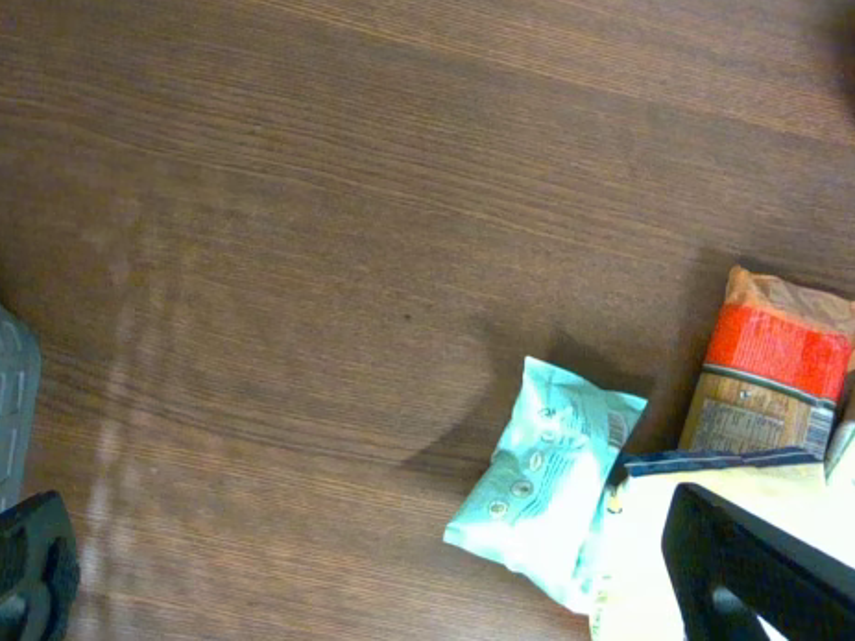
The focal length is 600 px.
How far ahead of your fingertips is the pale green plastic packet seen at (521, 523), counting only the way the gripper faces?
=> 6.9 in
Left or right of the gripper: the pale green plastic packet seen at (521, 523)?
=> Right
